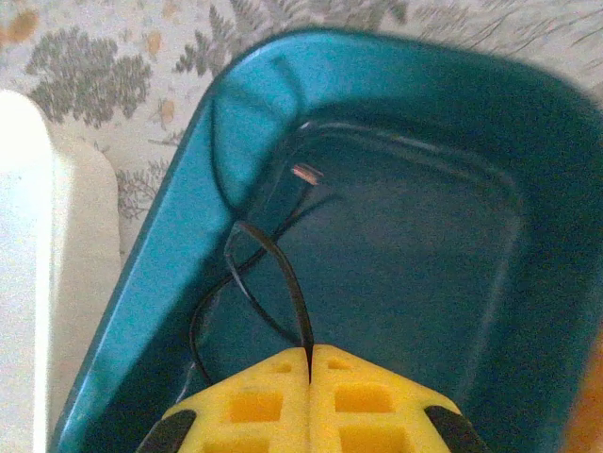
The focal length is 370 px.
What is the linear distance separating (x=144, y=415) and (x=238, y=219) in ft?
0.372

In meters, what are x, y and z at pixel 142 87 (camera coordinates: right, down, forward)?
(-0.115, -0.099, 0.259)

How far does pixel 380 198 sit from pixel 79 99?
0.239 meters

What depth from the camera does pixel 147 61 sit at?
0.263 metres

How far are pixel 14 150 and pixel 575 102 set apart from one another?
31.7 centimetres

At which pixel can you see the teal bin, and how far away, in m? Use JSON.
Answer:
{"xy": [424, 237], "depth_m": 0.184}

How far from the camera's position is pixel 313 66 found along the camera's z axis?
162 millimetres

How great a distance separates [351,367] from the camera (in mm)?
78

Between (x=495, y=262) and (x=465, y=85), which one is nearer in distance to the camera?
(x=465, y=85)

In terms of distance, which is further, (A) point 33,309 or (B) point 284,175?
(A) point 33,309

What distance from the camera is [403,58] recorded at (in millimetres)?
145

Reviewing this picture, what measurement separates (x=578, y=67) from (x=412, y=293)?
140 millimetres

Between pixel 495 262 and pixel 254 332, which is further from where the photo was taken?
pixel 254 332

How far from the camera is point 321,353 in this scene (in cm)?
8.5

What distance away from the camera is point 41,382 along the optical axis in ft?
0.521

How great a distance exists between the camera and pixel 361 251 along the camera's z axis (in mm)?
192

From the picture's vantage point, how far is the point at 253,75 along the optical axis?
16.0 centimetres

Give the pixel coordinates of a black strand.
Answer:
(275, 244)

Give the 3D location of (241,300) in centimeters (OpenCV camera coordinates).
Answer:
(-3.5, 4.1, 20.4)
